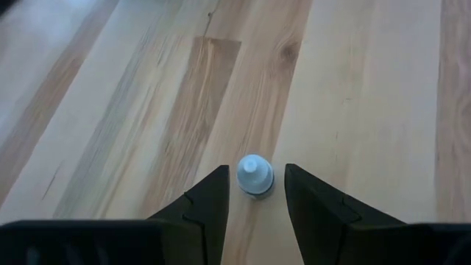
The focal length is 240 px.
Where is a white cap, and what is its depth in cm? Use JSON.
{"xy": [255, 177], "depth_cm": 11.9}
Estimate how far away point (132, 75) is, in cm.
18.9
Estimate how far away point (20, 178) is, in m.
0.173
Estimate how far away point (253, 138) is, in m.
0.155
